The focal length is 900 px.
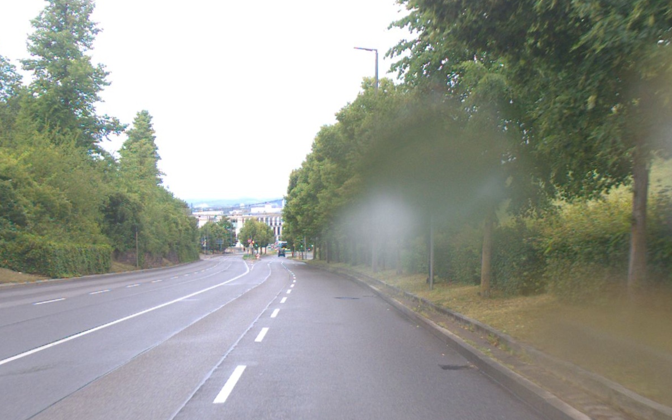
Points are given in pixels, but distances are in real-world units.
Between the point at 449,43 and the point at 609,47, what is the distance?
2.84m

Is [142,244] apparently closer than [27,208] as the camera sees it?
No

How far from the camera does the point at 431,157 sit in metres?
21.9

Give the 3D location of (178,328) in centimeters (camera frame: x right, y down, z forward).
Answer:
(-303, 218, 1735)

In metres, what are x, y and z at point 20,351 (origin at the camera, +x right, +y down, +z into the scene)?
(-4.61, 1.97, 13.09)

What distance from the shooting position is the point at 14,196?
129 ft

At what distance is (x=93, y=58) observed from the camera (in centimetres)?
5422

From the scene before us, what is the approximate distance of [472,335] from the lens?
14.4 metres

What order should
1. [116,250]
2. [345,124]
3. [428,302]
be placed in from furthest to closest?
[116,250], [345,124], [428,302]

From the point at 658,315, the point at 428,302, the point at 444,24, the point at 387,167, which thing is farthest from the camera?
the point at 387,167

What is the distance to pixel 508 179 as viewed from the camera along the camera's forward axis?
74.0 ft

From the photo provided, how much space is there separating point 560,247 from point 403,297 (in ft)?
33.5

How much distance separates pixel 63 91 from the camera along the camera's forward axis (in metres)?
53.9

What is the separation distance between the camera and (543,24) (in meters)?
9.71

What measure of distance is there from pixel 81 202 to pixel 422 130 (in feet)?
101

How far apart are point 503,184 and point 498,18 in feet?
39.1

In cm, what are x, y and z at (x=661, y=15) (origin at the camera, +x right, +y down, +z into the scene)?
(311, -177, 870)

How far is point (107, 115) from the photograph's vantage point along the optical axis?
5551cm

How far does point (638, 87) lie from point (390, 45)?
1235 centimetres

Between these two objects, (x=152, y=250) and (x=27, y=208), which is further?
(x=152, y=250)

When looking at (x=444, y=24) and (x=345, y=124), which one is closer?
(x=444, y=24)

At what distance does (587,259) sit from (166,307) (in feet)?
38.8

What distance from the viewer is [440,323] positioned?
56.3 ft
